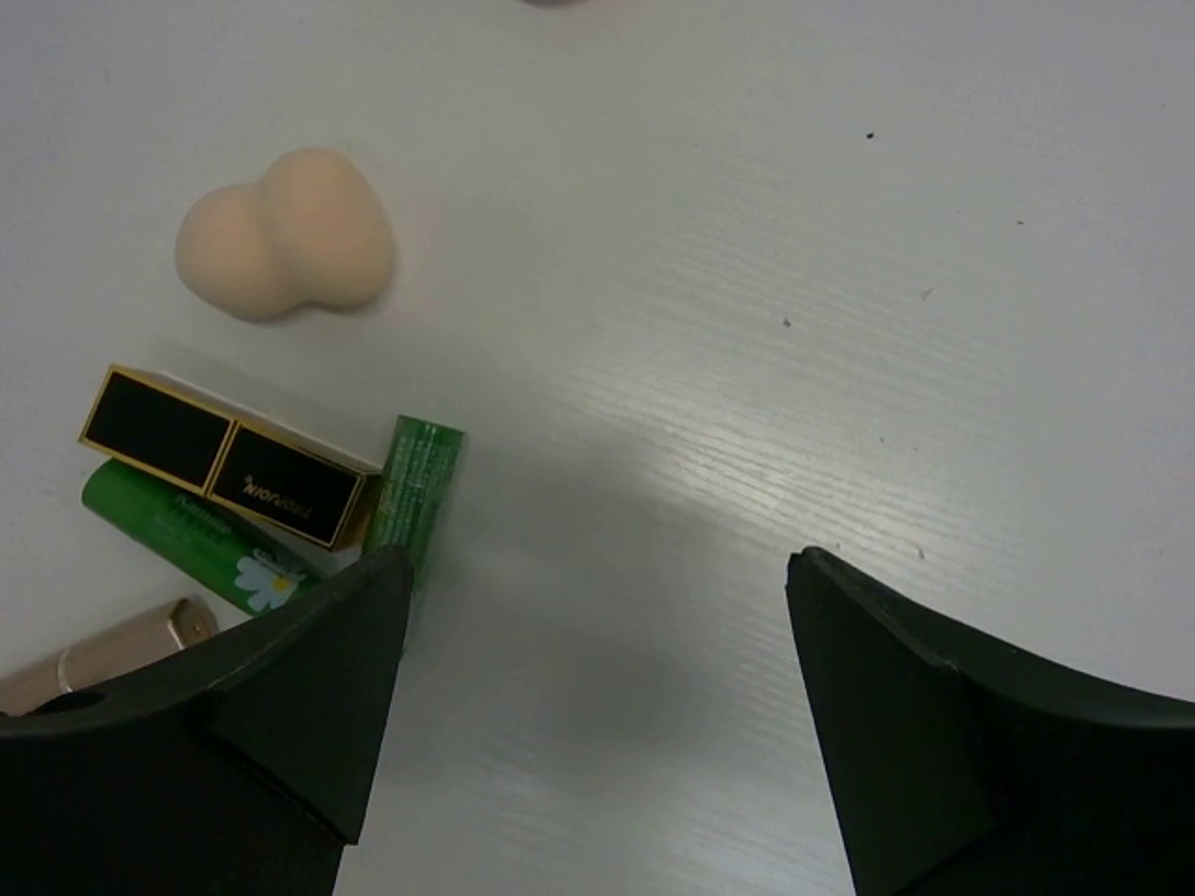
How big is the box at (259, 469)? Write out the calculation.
Actual size: about 7.5 cm
Edge pixels: (98, 399), (364, 516)
Apparent size = sqrt((364 - 98)^2 + (516 - 399)^2) = 291 px
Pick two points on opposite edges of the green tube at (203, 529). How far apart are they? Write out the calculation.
Actual size: about 1.8 cm
Edge pixels: (179, 567), (218, 508)
Apparent size = sqrt((218 - 179)^2 + (567 - 508)^2) = 71 px
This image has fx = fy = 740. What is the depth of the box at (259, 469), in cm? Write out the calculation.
Depth = focal length * actual size / apparent size = 740 * 7.5 / 291 = 19.1 cm
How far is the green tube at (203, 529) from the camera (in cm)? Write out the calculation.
Depth = focal length * actual size / apparent size = 740 * 1.8 / 71 = 18.8 cm
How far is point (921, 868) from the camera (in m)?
0.089
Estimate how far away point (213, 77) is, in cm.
21.2
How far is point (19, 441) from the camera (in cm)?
21.0
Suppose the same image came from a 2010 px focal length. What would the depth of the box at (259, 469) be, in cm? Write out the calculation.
Depth = focal length * actual size / apparent size = 2010 * 7.5 / 291 = 51.8 cm
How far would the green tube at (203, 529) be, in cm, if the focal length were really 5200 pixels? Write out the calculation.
Depth = focal length * actual size / apparent size = 5200 * 1.8 / 71 = 131.8 cm
